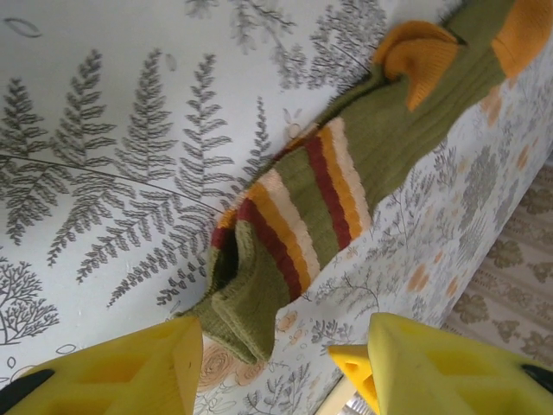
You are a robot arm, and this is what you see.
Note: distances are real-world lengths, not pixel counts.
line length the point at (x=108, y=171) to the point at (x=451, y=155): 0.305 metres
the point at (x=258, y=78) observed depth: 0.136 metres
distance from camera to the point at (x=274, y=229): 0.165 metres
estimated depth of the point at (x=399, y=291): 0.385 metres
